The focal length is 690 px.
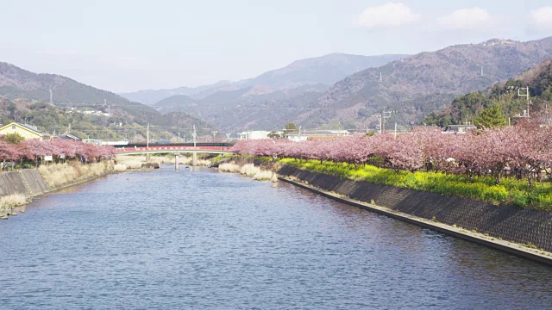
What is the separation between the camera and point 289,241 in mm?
45875

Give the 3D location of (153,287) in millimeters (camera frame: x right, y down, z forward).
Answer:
(-5765, 6210, 32250)

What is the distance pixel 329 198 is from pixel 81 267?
43.4 metres

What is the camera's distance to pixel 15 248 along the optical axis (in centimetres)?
4306

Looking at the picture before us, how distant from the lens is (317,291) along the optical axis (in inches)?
1226

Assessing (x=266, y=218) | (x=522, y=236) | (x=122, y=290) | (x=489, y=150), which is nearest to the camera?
(x=122, y=290)

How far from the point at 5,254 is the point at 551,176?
1408 inches

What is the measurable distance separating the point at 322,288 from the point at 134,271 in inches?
411

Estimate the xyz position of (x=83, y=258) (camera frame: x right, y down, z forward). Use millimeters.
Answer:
(-11180, 6028, 39875)

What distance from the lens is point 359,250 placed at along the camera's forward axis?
4156 centimetres

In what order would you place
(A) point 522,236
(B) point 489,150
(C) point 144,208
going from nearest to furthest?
1. (A) point 522,236
2. (B) point 489,150
3. (C) point 144,208

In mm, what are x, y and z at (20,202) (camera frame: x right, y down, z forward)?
(-25921, 4852, 69688)

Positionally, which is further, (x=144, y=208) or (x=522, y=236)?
(x=144, y=208)

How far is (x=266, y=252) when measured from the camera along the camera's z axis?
136 ft

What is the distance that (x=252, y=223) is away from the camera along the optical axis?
2228 inches

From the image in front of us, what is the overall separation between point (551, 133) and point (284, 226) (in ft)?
72.3

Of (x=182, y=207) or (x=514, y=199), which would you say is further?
(x=182, y=207)

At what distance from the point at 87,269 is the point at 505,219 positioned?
23.8 m

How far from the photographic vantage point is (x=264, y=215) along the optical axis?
62.0 meters

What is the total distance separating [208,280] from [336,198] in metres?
41.1

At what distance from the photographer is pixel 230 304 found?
28766 millimetres

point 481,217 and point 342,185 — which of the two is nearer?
point 481,217

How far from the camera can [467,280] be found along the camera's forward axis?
1286 inches
